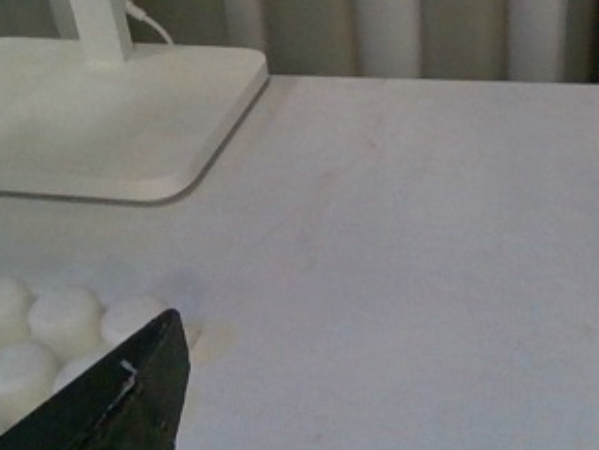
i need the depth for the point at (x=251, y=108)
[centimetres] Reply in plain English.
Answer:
It's roughly 51.8 centimeters from the lens.
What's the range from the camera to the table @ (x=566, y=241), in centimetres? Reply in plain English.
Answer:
It's roughly 37.7 centimeters from the lens.
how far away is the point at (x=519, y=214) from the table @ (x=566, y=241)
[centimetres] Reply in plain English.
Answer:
About 3.0 centimeters, straight-line.
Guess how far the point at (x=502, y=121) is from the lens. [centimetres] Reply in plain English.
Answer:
Depth: 47.5 centimeters.
